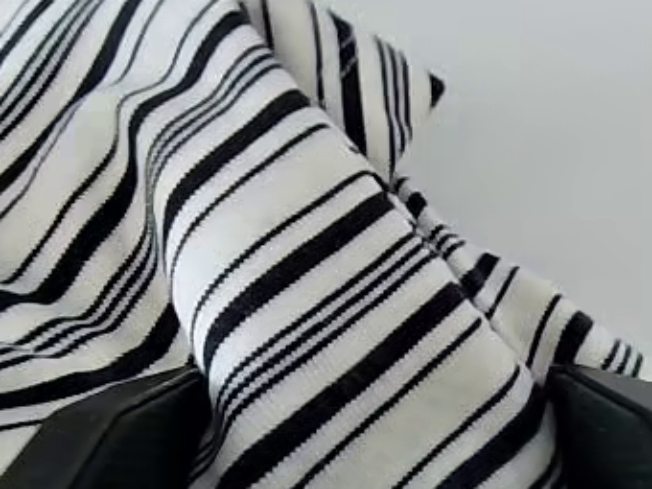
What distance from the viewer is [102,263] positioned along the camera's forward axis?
0.368 feet

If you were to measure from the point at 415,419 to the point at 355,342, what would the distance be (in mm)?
15

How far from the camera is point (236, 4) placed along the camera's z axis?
0.411ft

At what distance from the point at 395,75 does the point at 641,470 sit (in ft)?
0.314

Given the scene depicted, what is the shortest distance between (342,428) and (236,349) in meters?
0.020

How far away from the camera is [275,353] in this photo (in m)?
0.087

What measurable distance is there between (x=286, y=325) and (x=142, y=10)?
0.082 m

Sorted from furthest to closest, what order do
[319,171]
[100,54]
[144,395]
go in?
[100,54] > [319,171] > [144,395]

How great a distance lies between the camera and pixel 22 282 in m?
0.114

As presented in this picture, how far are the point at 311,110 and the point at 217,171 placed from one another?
1.9cm

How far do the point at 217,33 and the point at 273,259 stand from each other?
0.169ft

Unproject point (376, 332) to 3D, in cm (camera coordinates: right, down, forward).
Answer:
(0.8, 1.3, 8.7)

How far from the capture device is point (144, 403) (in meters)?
0.073

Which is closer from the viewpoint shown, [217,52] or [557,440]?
[557,440]

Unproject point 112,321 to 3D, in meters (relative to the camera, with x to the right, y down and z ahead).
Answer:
(-0.038, 0.014, 0.108)

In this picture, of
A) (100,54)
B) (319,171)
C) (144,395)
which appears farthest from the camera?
(100,54)

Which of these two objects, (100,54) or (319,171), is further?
(100,54)

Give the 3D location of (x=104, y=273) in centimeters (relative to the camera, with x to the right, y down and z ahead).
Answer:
(-4.0, 0.6, 11.2)

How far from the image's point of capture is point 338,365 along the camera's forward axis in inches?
3.34

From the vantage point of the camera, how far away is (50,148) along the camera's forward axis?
13.3 cm

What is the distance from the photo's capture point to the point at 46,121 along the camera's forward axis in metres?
0.138

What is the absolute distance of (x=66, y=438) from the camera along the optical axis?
0.069 meters
